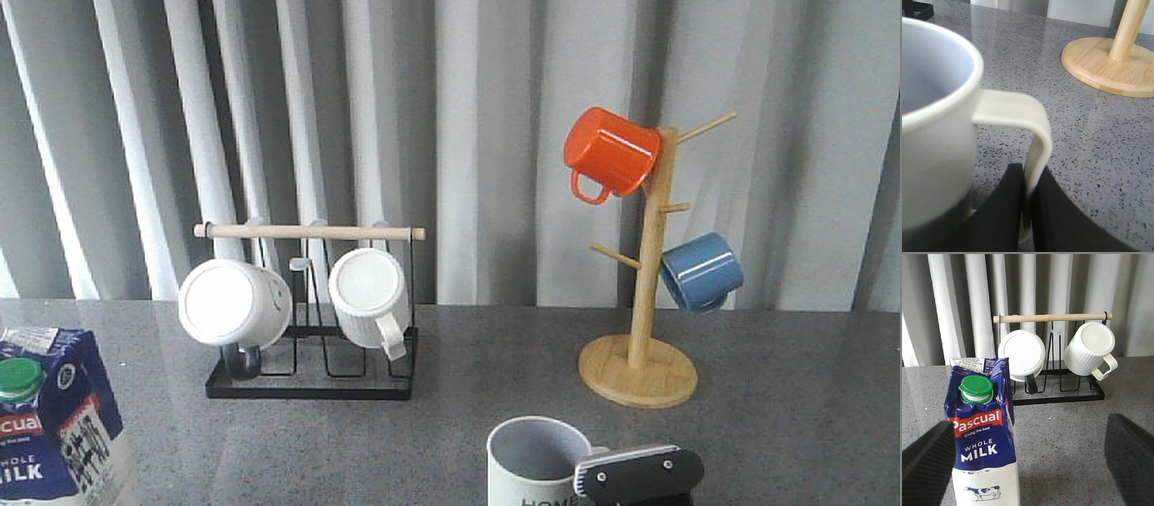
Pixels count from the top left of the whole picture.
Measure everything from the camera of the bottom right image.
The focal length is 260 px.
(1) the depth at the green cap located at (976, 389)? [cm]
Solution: Somewhere near 24.6 centimetres.
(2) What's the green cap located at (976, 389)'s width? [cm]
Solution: Around 3.2 centimetres, I'd say.
